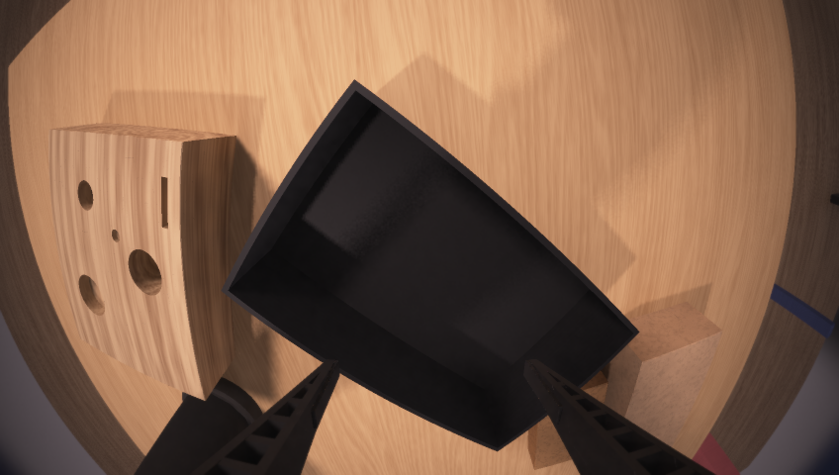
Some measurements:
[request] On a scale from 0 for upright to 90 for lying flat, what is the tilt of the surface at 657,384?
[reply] 90 degrees
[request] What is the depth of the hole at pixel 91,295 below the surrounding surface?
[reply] 13 mm
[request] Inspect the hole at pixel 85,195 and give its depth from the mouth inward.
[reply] 13 mm
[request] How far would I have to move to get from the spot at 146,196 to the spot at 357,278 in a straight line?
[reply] 148 mm
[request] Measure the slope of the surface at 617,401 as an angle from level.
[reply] 90 degrees
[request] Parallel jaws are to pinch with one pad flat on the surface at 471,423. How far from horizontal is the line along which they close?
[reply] 0 degrees
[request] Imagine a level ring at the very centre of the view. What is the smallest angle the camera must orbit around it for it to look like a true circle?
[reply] 19 degrees
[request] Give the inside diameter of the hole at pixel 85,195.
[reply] 21 mm
